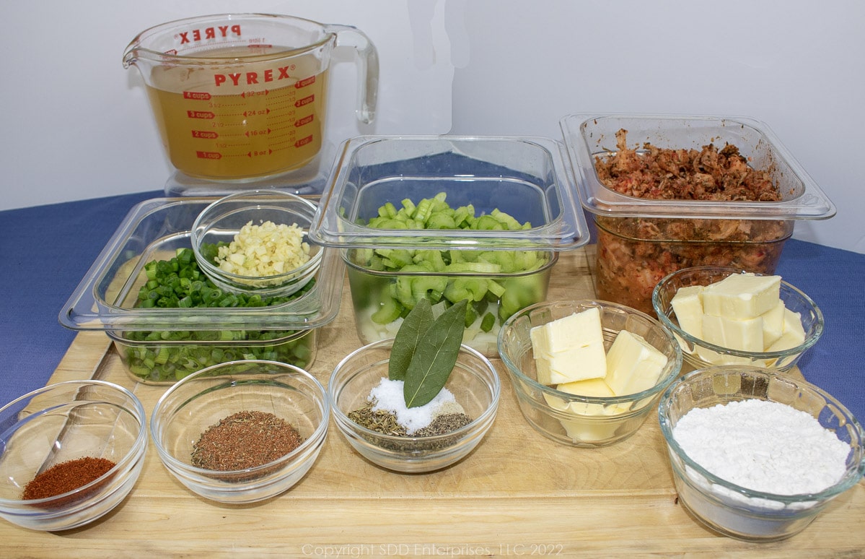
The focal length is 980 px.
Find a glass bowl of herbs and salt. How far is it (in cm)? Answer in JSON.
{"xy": [413, 399], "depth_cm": 58.3}
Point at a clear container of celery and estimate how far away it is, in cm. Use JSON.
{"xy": [447, 227], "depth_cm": 64.4}
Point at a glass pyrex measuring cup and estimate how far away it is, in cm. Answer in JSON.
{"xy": [246, 90], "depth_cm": 70.6}
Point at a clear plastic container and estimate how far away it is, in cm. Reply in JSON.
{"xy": [190, 327], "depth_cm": 60.9}
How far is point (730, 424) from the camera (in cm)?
55.5
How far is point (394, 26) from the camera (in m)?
0.855
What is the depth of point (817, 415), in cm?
56.6
